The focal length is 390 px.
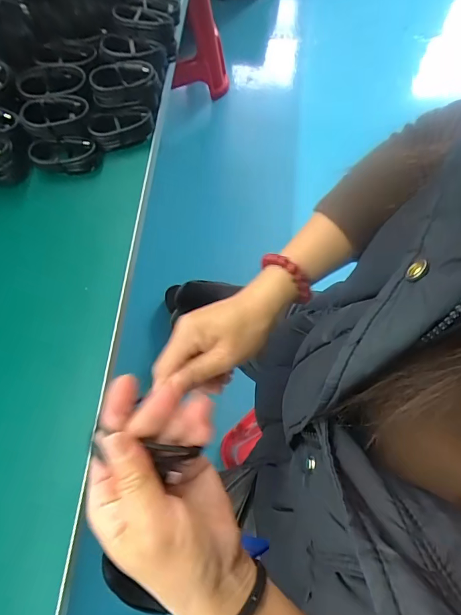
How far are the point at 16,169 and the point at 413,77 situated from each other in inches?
86.71

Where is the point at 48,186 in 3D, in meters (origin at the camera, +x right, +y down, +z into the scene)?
(-0.204, -0.136, 0.443)

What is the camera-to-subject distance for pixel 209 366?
0.312 m

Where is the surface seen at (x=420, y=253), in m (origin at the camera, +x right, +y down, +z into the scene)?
(0.089, -0.025, 0.184)

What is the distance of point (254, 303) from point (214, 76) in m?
1.111

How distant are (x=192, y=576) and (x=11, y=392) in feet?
1.263

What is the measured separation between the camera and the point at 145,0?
0.474m

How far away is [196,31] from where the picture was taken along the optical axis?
103.4 cm

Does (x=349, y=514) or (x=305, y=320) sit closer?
(x=349, y=514)

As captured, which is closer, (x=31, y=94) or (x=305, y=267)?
(x=305, y=267)

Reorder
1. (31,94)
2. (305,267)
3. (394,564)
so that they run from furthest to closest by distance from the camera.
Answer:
1. (31,94)
2. (305,267)
3. (394,564)

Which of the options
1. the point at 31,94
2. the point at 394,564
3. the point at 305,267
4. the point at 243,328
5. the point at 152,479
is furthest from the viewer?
the point at 31,94

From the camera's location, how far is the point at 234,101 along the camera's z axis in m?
1.327

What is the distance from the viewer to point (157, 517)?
0.683ft

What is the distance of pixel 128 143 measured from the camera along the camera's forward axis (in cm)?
44.4

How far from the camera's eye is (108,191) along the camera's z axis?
45.6cm

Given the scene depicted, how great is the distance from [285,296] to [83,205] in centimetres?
27.8

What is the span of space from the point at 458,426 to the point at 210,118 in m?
1.375

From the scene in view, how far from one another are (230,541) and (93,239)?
1.228ft

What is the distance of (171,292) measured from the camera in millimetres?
1086

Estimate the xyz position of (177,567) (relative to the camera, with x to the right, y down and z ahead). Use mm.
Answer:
(-28, 136, 207)

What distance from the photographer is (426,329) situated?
6.62 inches

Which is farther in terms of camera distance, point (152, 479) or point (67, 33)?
point (67, 33)
